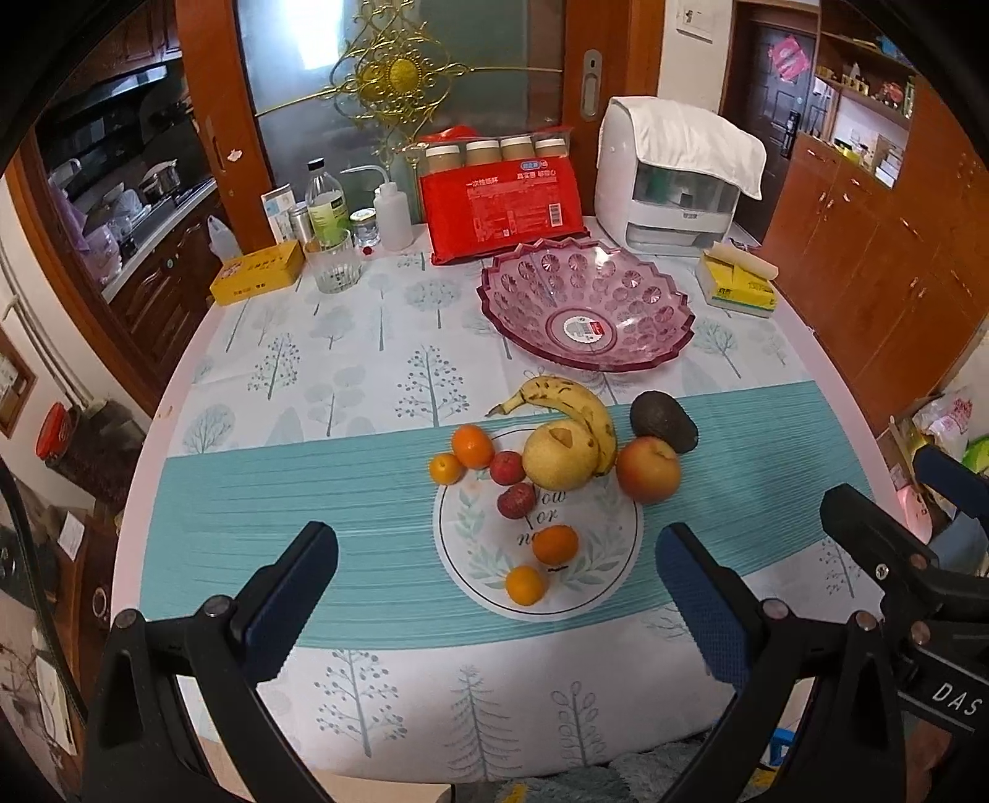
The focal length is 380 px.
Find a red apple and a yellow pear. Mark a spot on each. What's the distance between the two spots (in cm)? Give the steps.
Red apple: at (646, 476), depth ≈ 32.2 cm
Yellow pear: at (560, 454), depth ≈ 32.8 cm
Gap in the image plane ≈ 8.3 cm
Depth gap = 32.8 - 32.2 = 0.6 cm
Straight-line distance = √(gap in the image plane² + depth gap²) = √(8.3² + 0.6²) = 8.3 cm
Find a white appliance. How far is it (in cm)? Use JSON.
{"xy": [671, 186], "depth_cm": 51.0}
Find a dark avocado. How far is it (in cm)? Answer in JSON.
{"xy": [663, 422], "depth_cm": 35.7}
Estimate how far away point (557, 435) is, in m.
0.351
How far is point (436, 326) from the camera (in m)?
0.513
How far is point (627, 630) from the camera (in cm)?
28.6
